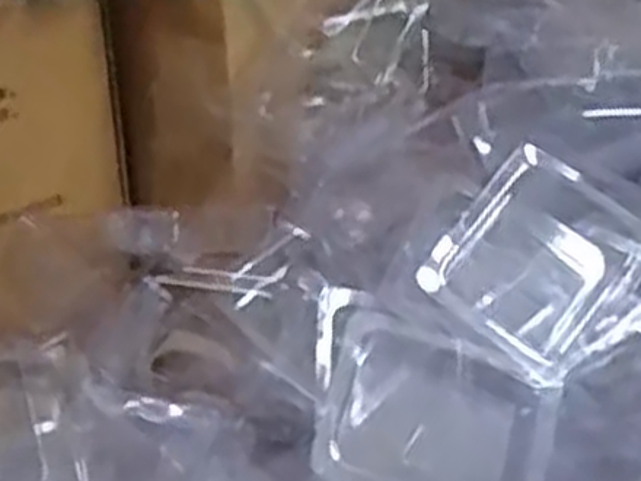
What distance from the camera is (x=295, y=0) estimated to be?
625mm

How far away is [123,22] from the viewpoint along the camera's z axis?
0.605 meters

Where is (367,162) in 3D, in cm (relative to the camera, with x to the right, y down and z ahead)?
(2.4, -4.0, 56.7)

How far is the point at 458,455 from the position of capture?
0.514 metres

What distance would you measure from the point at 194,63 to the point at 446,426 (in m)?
0.246

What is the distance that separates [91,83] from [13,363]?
17.6 cm

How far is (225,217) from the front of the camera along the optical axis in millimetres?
618

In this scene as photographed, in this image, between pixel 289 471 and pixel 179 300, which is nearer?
pixel 289 471

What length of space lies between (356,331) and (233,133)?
17.7 cm

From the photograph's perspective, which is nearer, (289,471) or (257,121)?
(289,471)

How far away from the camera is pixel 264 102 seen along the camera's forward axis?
61.0cm

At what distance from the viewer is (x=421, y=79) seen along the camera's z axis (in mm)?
591

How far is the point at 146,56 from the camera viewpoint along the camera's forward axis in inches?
24.24

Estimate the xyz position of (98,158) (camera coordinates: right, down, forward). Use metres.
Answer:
(-0.126, -0.047, 0.617)

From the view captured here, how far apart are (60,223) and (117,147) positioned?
0.056 metres

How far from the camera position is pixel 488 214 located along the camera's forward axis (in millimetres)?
506

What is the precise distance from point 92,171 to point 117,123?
0.104 ft

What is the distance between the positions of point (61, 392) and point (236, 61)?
0.200 metres

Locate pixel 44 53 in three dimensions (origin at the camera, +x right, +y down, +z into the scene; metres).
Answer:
(-0.149, -0.101, 0.584)

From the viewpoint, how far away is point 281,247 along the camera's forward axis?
0.533 metres

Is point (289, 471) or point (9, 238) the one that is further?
point (9, 238)
